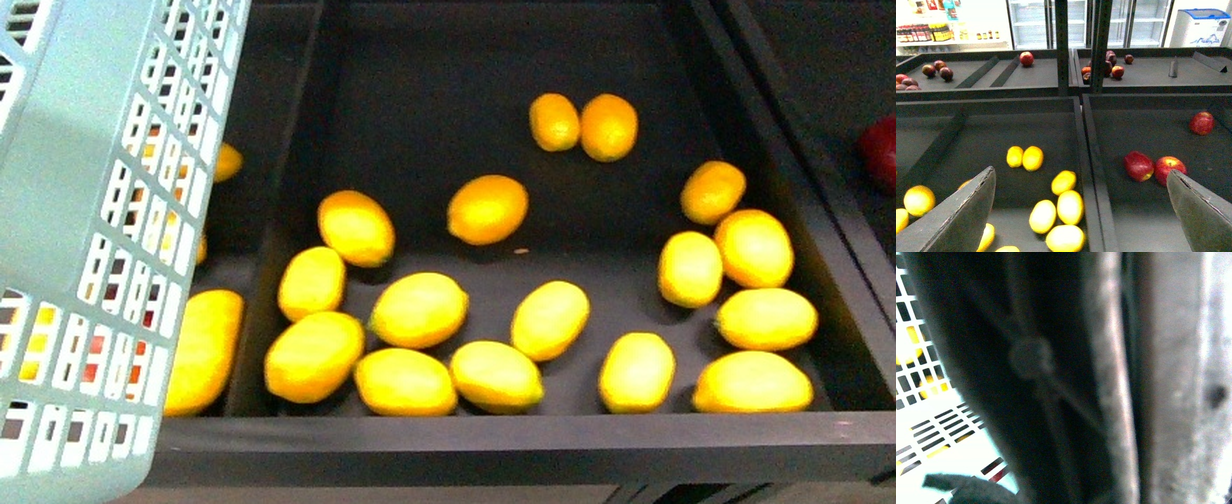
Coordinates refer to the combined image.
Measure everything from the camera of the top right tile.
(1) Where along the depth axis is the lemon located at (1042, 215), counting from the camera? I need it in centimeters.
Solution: Its depth is about 48.5 centimeters.
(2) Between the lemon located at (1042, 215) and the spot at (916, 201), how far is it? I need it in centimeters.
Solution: Close to 32.0 centimeters.
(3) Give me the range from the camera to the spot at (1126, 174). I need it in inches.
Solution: 25.1 inches from the camera.
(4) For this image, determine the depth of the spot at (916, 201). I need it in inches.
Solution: The spot at (916, 201) sits about 20.3 inches away.
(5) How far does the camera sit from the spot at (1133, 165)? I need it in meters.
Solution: I'd estimate 0.599 meters.
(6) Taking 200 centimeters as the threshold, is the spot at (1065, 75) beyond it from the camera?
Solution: no
